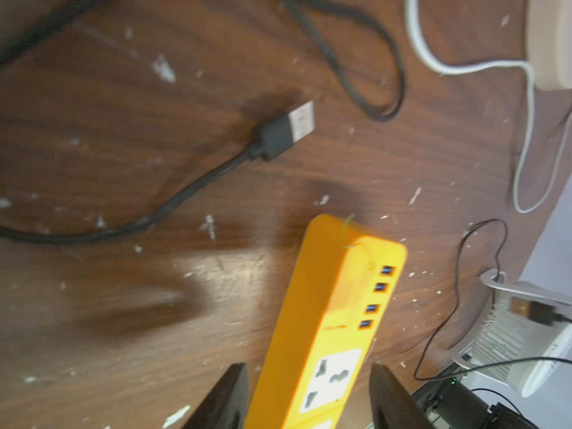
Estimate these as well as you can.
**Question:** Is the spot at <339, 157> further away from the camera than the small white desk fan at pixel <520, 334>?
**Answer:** No.

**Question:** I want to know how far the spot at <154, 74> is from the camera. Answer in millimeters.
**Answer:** 77 millimeters.

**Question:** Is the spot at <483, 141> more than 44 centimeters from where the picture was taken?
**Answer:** No.

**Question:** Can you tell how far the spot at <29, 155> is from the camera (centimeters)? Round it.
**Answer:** 7 centimeters.

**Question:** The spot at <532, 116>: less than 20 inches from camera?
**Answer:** Yes.

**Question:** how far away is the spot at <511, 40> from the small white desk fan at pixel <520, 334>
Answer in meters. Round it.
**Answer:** 0.29 meters.

